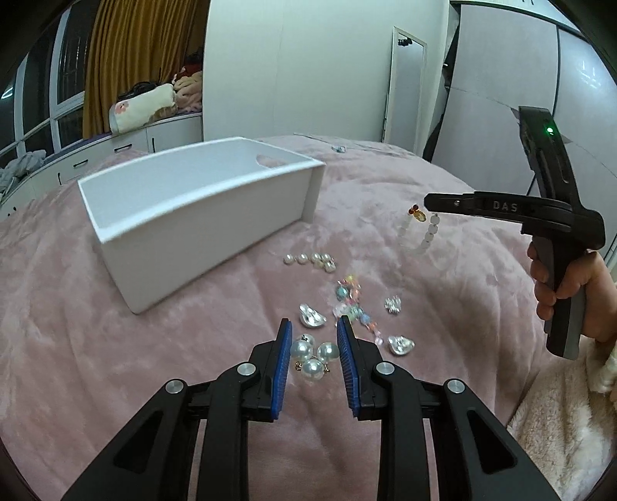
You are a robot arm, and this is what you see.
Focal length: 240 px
Looking through the camera, point (131, 323) is about 16.8 centimetres away.
Of the pair point (194, 272) and point (390, 384), the one farther out is point (194, 272).
The distance separating point (205, 207) and point (493, 138) is roughly 189.0 centimetres.
From the camera, point (205, 207) is more distant than point (279, 376) by 11.3 centimetres.
By my estimate, point (266, 392) is 6.7 centimetres from the camera.
